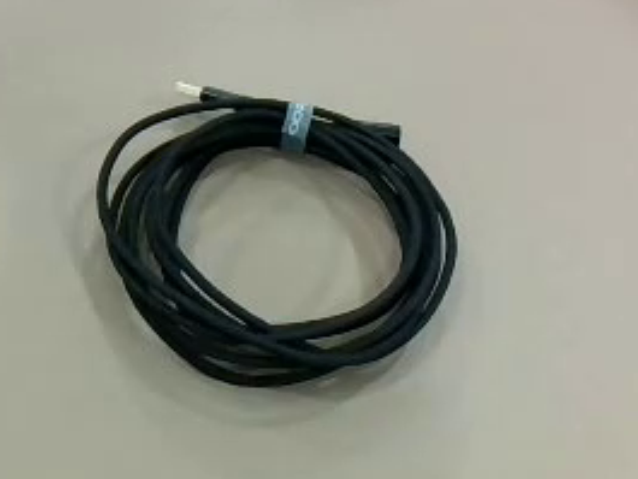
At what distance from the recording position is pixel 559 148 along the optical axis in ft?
1.435

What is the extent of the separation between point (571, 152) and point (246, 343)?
8.51 inches

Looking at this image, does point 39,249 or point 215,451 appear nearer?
point 215,451

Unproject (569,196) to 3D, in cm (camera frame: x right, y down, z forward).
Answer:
(12.4, -2.4, 42.0)

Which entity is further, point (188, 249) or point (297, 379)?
point (188, 249)

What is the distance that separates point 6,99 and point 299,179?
0.140m

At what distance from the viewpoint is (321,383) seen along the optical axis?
1.090ft

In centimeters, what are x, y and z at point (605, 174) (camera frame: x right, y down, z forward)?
(14.8, -3.6, 43.5)

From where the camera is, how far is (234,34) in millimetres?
436

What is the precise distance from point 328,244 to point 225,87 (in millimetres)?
98

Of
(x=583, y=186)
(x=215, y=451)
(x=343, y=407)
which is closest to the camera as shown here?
(x=215, y=451)

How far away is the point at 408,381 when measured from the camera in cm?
34.1

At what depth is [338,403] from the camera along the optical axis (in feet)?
1.080

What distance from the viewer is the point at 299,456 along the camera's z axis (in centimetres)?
31.4

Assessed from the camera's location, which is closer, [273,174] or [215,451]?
[215,451]

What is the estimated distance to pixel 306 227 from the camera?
0.374m

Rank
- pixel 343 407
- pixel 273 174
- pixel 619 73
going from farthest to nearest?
pixel 619 73, pixel 273 174, pixel 343 407

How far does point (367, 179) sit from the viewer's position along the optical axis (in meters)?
0.382

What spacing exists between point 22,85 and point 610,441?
1.008ft

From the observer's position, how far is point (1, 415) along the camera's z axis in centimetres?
29.7

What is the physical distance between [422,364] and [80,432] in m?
0.138

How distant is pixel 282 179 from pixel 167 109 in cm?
5.9

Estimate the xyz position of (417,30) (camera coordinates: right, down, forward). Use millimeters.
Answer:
(55, -115, 466)
